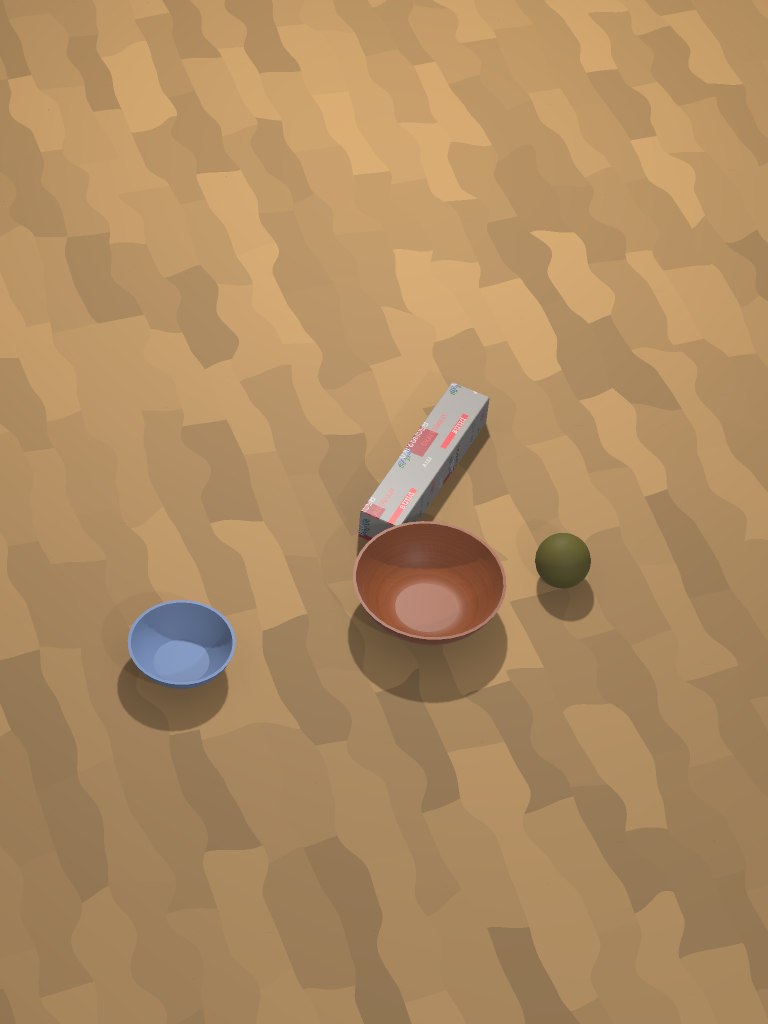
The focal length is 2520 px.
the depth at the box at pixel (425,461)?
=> about 2.62 m
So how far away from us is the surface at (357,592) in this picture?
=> about 2.49 m
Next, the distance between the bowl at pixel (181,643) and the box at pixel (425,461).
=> about 0.33 m
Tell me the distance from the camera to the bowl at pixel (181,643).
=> about 2.49 m
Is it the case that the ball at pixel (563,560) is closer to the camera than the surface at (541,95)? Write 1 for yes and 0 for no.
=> 1
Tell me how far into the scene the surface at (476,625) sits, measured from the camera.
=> about 2.51 m
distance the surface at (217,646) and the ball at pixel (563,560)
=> about 0.36 m
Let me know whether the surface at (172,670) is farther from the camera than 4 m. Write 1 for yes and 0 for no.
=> 0
